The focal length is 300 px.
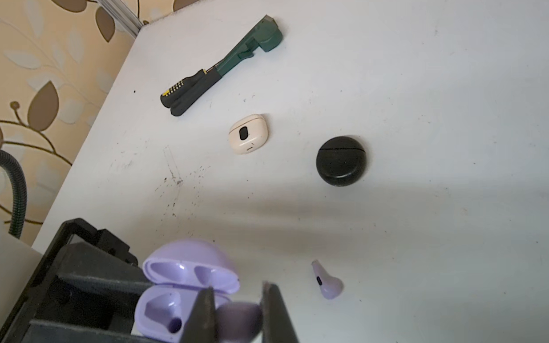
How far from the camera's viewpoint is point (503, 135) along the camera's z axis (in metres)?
0.275

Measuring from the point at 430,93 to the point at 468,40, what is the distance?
6.8 centimetres

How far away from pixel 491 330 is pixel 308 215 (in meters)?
0.151

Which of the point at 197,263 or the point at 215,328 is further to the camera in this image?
the point at 197,263

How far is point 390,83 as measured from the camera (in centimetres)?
34.2

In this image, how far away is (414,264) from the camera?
266 mm

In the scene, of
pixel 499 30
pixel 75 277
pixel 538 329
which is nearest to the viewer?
pixel 75 277

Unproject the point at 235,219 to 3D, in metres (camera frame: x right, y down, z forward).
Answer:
(-0.047, 0.051, 0.359)

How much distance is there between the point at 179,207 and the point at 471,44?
37.8 cm

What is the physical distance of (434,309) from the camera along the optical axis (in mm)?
250

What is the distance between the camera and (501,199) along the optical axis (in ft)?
0.849

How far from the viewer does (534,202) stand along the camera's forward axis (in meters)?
0.250

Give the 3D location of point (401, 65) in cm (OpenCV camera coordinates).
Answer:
(14.0, -11.3, 34.5)

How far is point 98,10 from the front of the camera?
0.707 metres

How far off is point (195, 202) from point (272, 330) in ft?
1.099

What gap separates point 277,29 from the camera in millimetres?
439

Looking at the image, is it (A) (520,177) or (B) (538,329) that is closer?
(B) (538,329)

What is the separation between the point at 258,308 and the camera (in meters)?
0.094

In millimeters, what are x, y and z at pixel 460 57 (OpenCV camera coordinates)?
(186, -110, 319)

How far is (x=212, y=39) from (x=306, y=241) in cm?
42.1

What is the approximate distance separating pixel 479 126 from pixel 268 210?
0.688 feet

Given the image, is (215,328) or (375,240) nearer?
(215,328)

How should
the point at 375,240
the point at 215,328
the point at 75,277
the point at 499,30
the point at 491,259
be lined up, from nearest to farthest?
the point at 215,328, the point at 75,277, the point at 491,259, the point at 375,240, the point at 499,30
